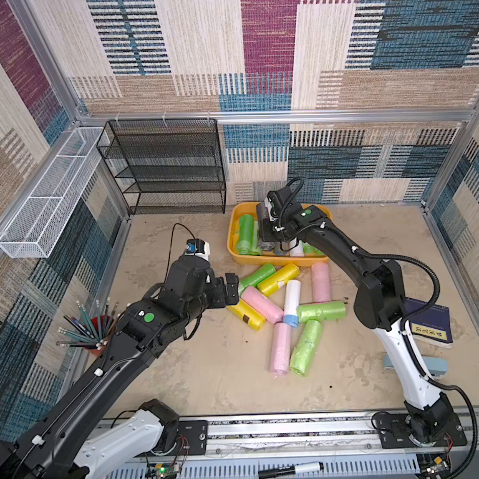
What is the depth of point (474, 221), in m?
1.011
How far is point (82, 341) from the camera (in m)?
0.789
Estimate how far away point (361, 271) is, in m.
0.624
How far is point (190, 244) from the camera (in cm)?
62.9
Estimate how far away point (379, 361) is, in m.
0.859
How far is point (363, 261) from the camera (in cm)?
64.3
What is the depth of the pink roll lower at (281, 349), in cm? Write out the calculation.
Edges: (281, 323), (281, 375)
Physical size ≈ 14.3 cm
Apparent size = 375 - 323 = 52 px
Focal length ≈ 320 px
Depth = focal length · physical size / apparent size = 320 · 14.3 / 52 = 88.0 cm
